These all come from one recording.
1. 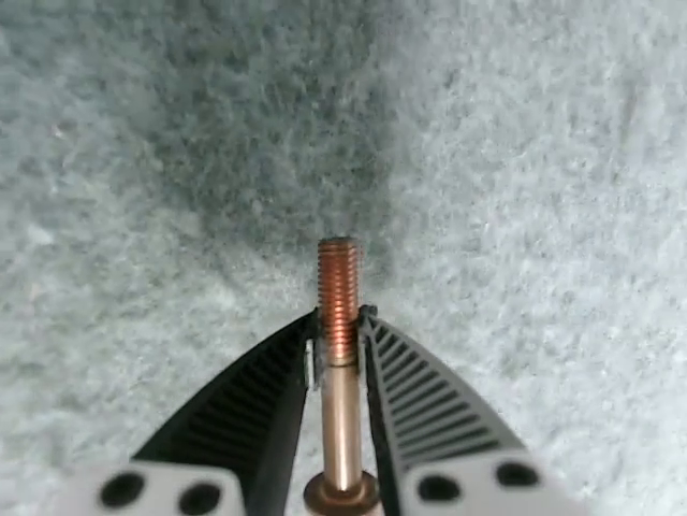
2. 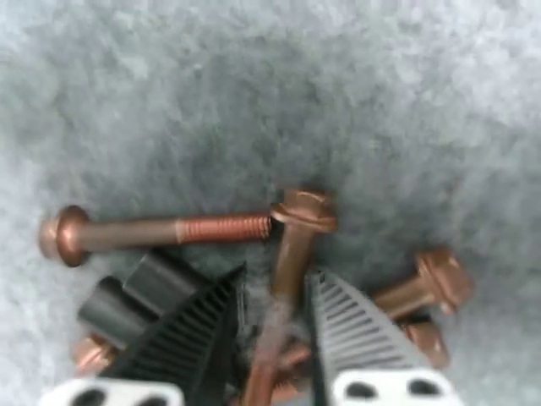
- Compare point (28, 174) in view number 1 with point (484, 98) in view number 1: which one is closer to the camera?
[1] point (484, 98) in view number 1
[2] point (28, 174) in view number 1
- 2
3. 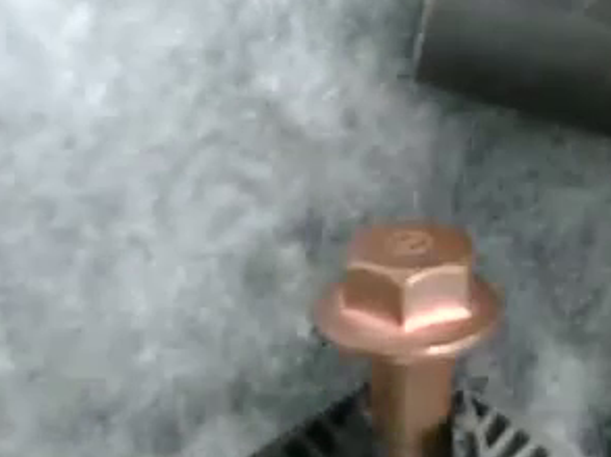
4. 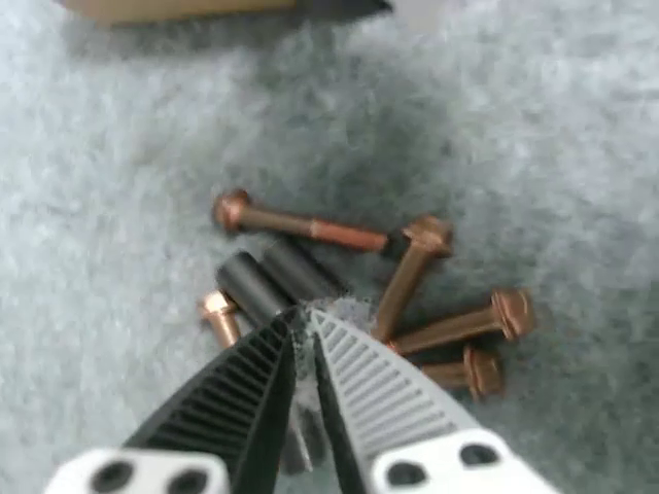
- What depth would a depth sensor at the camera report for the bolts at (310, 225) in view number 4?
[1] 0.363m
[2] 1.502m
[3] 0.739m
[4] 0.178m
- 4
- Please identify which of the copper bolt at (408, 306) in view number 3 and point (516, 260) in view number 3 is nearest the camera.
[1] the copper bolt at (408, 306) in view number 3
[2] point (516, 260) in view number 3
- 1
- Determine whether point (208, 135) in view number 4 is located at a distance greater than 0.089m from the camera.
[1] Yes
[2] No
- 1
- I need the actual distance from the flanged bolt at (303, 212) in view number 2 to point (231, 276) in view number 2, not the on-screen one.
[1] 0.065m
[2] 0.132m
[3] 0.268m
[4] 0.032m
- 4
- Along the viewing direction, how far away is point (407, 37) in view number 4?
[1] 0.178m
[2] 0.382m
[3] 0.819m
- 1
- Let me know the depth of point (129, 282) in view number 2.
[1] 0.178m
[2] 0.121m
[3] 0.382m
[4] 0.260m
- 2
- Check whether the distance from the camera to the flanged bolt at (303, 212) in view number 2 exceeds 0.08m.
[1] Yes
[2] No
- 1
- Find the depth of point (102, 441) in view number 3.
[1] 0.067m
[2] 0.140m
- 2
